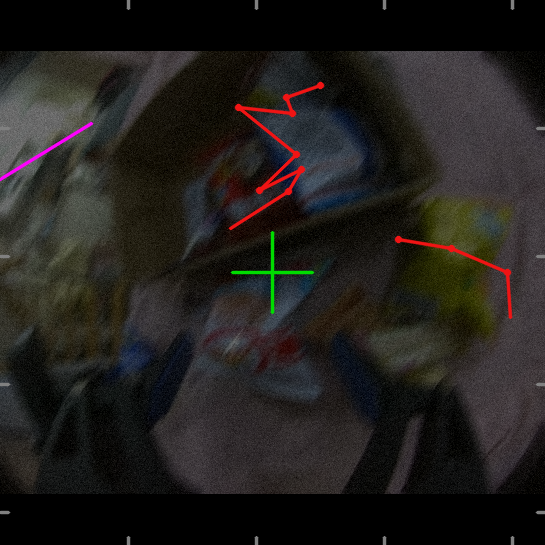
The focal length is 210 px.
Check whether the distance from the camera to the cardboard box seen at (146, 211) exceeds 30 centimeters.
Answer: no
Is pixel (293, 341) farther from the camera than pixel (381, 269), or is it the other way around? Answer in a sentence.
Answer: My answer is pixel (381, 269).
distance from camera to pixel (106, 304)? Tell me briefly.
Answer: 156.5 centimeters, roughly.
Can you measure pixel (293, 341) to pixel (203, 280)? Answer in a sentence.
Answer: It comes to 15.5 centimeters.
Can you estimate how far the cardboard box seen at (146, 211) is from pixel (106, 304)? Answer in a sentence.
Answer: It's about 198.9 centimeters.
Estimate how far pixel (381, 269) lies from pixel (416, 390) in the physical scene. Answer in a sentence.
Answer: They're about 10.1 centimeters apart.
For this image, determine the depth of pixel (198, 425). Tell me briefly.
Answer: Close to 20.4 centimeters.
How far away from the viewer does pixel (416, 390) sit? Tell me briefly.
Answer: Roughly 6.2 centimeters from the viewpoint.
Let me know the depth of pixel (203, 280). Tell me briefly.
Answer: 24.2 centimeters from the camera.
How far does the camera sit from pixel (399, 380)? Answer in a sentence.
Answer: Pixel (399, 380) sits about 6.8 centimeters away.
